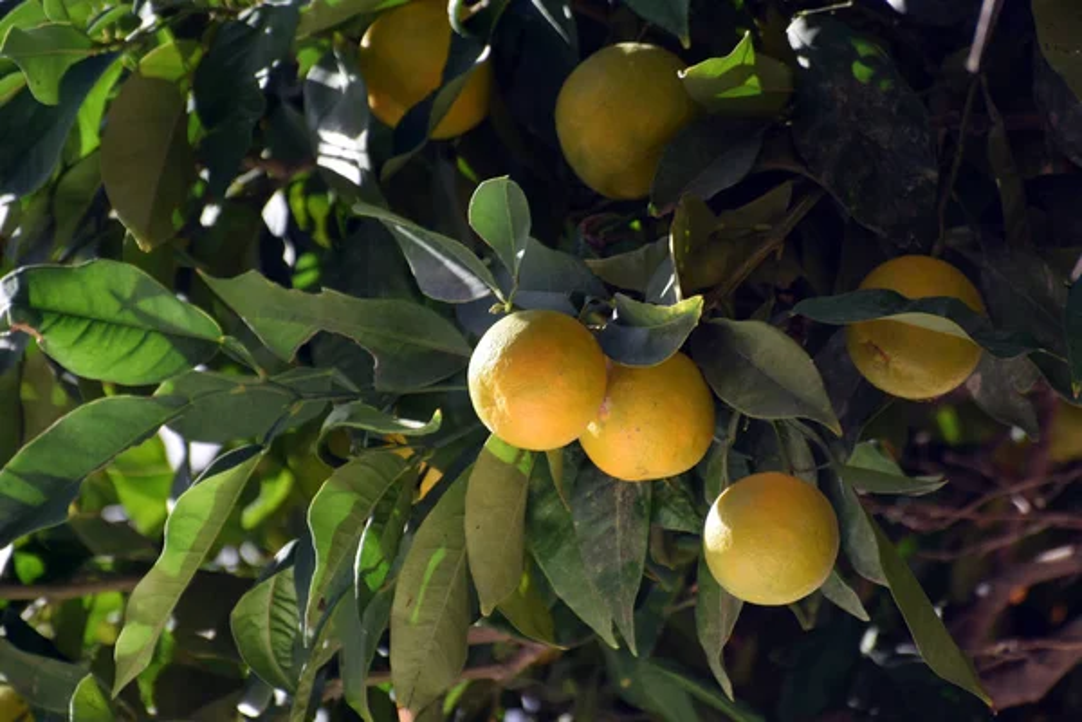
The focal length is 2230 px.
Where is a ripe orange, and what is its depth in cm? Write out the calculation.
Pixel: (621, 116)
Edge pixels: (594, 188), (648, 46)
Size in the image = sqrt((648 - 594)**2 + (188 - 46)**2) = 152 px
Physical size ~ 7.3 cm
Depth = focal length * physical size / size in the image = 2230 * 7.3 / 152 = 107.1 cm
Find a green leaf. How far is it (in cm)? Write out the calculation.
Pixel: (354, 318)
Edge pixels: (204, 278), (467, 360)
Size in the image = sqrt((467 - 204)**2 + (360 - 278)**2) = 275 px
Physical size ~ 12.7 cm
Depth = focal length * physical size / size in the image = 2230 * 12.7 / 275 = 103.0 cm
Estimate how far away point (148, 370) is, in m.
1.009
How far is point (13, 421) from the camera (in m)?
1.289
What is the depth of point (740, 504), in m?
0.985
